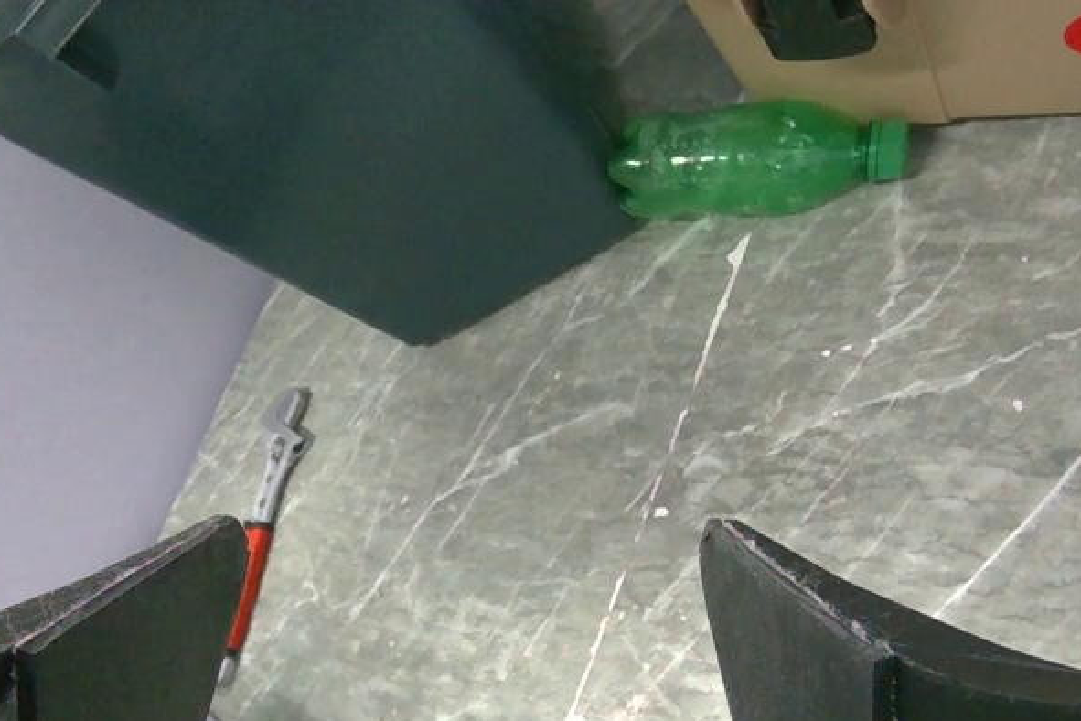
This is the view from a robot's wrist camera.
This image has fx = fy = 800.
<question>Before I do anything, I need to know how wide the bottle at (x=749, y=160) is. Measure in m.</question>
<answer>0.060</answer>
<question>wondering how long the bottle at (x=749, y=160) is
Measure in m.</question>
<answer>0.160</answer>
